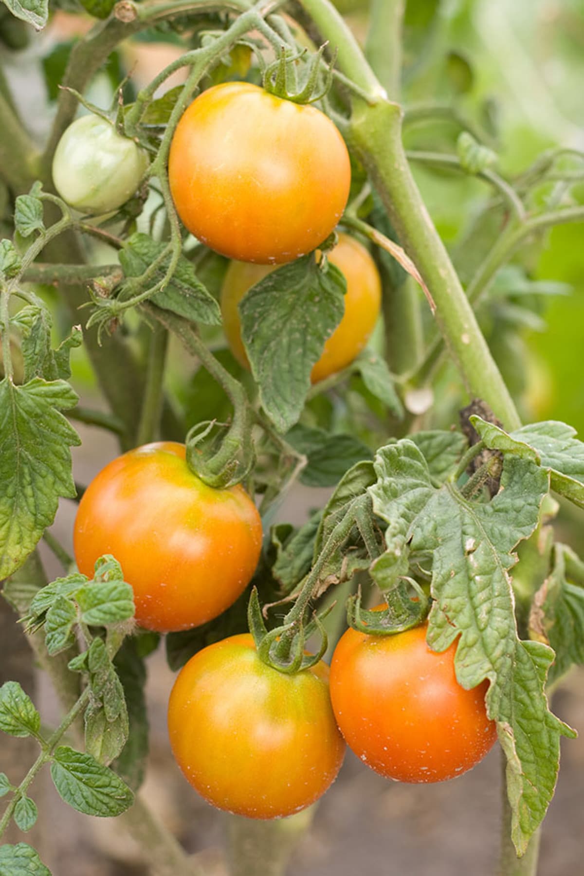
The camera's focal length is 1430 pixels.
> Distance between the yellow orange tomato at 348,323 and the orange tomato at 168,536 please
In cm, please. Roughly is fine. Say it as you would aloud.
Fourteen centimetres
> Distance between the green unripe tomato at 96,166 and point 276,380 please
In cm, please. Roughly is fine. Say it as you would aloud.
Ten centimetres
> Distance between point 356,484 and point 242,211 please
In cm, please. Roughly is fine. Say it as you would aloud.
Ten centimetres
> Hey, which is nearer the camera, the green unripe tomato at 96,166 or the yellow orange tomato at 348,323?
The green unripe tomato
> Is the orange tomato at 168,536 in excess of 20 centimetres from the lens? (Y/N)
Y
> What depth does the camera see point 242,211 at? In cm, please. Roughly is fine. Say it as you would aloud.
Forty-six centimetres
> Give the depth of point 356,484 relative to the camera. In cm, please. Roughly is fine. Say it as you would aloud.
Forty-seven centimetres
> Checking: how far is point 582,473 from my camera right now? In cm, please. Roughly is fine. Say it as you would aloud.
Forty-six centimetres
